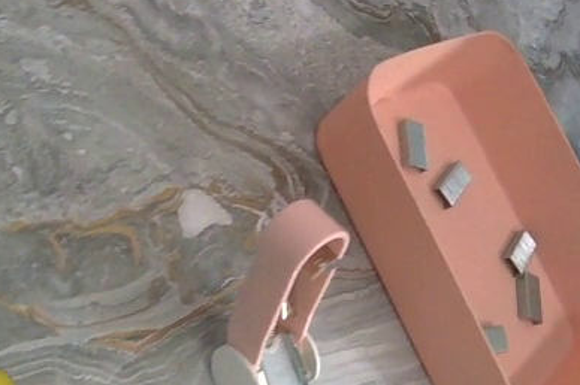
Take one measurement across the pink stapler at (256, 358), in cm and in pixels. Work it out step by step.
True span: about 3.5 cm
Edge pixels: (213, 358), (319, 359)
Apparent span = sqrt((319 - 213)^2 + (359 - 358)^2) = 106 px
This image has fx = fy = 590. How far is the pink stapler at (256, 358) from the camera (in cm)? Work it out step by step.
Depth = focal length * true span / apparent span = 590 * 3.5 / 106 = 19.5 cm
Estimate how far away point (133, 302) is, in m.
0.19
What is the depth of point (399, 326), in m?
0.26
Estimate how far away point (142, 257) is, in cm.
20.0
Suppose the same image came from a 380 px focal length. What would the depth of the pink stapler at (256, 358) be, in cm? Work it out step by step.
Depth = focal length * true span / apparent span = 380 * 3.5 / 106 = 12.5 cm
